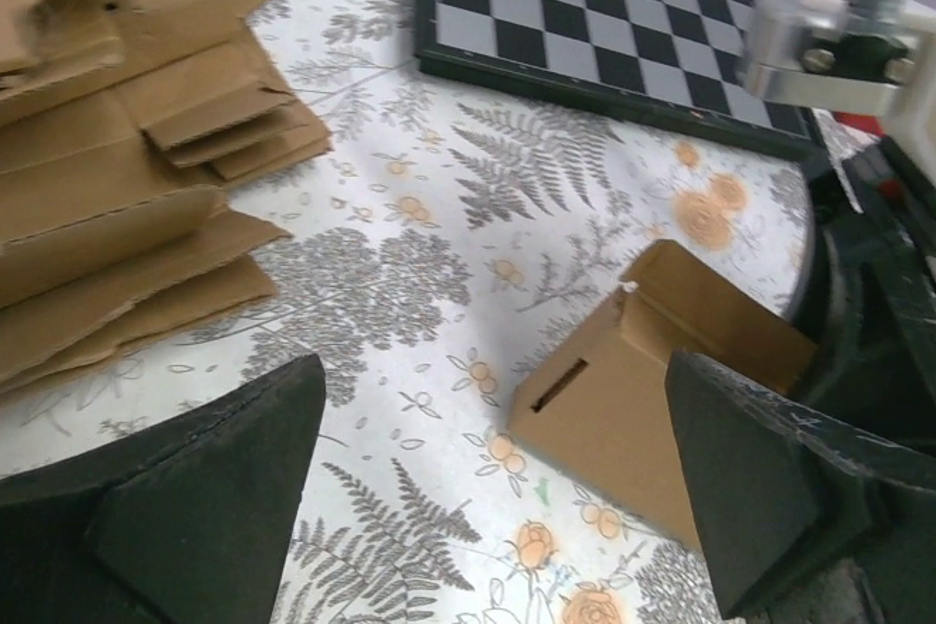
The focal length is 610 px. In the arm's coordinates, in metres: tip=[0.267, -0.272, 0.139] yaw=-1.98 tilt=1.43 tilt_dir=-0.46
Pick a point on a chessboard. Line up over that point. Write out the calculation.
Chessboard: at (599, 29)
Where the gripper would land: (388, 485)
Error right in the image ≈ 0.107 m
Error up in the image ≈ 0.310 m
Image right, in the arm's axes = (cos(yaw), sin(yaw)) = (cos(-1.98), sin(-1.98)) = (-0.398, -0.917)
Image up, in the arm's axes = (-sin(yaw), cos(yaw)) = (0.917, -0.398)
Move = error right × image right + error up × image up = 0.107 × (-0.398, -0.917) + 0.310 × (0.917, -0.398) = (0.242, -0.221) m
New position = tip + move = (0.267, -0.272) + (0.242, -0.221) = (0.509, -0.493) m
Distance to move = √(0.242² + (-0.221)²) = 0.328 m
Lined up to begin with (within 0.02 m)? 0.328 ≥ 0.02, so no
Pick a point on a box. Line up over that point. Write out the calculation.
Box: at (591, 422)
Where the gripper would land: (388, 485)
Error right in the image ≈ 0.073 m
Error up in the image ≈ 0.023 m
Image right, in the arm's axes = (cos(yaw), sin(yaw)) = (cos(-1.98), sin(-1.98)) = (-0.398, -0.917)
Image up, in the arm's axes = (-sin(yaw), cos(yaw)) = (0.917, -0.398)
Move = error right × image right + error up × image up = 0.073 × (-0.398, -0.917) + 0.023 × (0.917, -0.398) = (-0.008, -0.076) m
New position = tip + move = (0.267, -0.272) + (-0.008, -0.076) = (0.259, -0.348) m
Distance to move = √((-0.008)² + (-0.076)²) = 0.076 m
Lined up to begin with (within 0.02 m)? 0.076 ≥ 0.02, so no
